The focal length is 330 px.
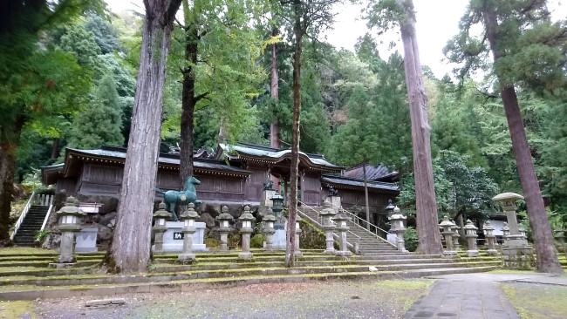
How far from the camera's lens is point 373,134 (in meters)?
18.7

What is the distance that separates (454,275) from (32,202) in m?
20.3

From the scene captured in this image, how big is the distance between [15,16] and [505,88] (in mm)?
12565

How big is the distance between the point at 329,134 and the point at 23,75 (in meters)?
23.1

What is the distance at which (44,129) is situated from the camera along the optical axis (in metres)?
10.6

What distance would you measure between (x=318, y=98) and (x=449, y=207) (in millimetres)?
12541

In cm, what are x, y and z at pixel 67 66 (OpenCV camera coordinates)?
(-150, -64, 231)

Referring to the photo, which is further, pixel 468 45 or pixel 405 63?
pixel 405 63

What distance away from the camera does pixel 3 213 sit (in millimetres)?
11633

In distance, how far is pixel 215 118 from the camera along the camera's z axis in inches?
533

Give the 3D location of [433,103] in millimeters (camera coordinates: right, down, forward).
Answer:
(12729, -4760, 28156)

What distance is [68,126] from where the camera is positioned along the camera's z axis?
2116 centimetres

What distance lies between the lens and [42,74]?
215cm

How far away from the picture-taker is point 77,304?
515cm

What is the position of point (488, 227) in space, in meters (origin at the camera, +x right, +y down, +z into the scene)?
(9.70, 3.19, 15.72)

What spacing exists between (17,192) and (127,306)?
20359mm

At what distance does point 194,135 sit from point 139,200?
2251 centimetres

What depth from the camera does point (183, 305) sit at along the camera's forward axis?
204 inches

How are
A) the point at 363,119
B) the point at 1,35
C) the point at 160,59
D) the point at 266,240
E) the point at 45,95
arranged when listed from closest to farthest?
the point at 1,35 → the point at 45,95 → the point at 160,59 → the point at 266,240 → the point at 363,119

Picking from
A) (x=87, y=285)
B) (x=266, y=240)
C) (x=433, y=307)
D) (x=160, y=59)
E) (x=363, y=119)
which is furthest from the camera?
(x=363, y=119)

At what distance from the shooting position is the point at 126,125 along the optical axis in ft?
90.2

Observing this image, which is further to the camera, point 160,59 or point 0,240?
point 0,240

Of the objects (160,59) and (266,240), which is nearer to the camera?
(160,59)
